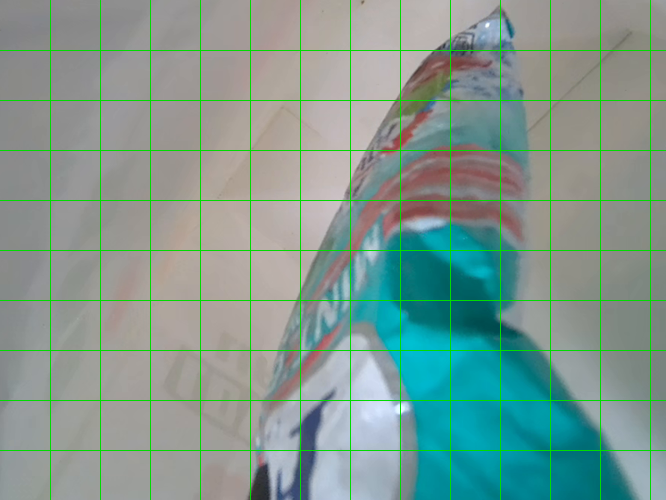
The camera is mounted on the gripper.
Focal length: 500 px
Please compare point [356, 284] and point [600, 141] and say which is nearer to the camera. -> Point [356, 284] is nearer the lens.
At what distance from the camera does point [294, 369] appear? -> Roughly 0.090 m.
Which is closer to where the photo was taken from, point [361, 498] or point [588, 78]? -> Point [361, 498] is nearer.
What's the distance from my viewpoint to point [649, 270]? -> The depth is 0.248 m.
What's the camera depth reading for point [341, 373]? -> 0.079 m, roughly.
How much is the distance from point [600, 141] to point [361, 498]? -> The distance is about 0.257 m.
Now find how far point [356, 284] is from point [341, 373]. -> That's roughly 0.016 m.
